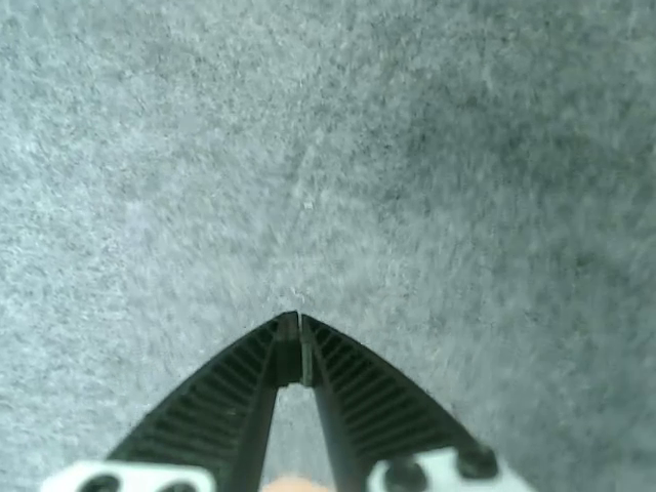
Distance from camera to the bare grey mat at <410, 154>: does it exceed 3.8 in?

Yes.

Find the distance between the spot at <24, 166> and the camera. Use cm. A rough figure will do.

About 18 cm.

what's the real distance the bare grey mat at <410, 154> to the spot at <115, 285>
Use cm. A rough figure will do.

roughly 13 cm

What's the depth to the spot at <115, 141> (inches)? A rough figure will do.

Close to 7 in.

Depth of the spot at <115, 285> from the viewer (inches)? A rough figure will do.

8 in from the camera.

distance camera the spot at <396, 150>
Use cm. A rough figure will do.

Its depth is about 18 cm.

